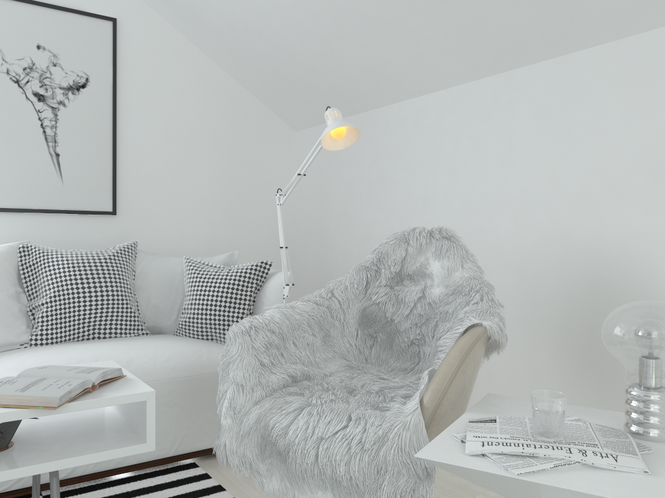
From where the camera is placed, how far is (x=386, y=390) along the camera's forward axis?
1633 mm

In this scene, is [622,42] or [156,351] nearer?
[622,42]

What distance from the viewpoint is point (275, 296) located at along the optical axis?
2.60 m

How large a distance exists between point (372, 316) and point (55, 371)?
1.00 metres

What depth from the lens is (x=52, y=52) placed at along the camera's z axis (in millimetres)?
2961

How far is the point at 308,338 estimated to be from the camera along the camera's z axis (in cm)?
185

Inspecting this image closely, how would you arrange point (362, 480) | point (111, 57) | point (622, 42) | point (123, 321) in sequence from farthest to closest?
point (111, 57)
point (123, 321)
point (622, 42)
point (362, 480)

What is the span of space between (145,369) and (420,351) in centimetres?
108

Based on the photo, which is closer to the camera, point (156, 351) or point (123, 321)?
point (156, 351)

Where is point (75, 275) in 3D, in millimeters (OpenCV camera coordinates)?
(-1137, 119, 2550)

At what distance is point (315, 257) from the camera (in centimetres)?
361

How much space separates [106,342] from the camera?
244 centimetres

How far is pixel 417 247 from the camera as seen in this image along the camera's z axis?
80.4 inches

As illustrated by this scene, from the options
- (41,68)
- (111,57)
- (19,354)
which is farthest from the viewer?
(111,57)

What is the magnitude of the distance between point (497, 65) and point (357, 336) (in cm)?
129

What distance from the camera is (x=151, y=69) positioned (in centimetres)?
326

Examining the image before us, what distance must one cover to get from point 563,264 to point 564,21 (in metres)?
0.88

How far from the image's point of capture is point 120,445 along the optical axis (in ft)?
4.92

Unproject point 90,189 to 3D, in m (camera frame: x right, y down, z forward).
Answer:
(-1.29, -0.32, 3.08)

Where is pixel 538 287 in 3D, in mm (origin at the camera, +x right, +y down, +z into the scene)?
(815, 153, 2282)

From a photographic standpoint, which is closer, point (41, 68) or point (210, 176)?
point (41, 68)

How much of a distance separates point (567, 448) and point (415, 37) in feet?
6.24

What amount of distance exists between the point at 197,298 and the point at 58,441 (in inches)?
44.8
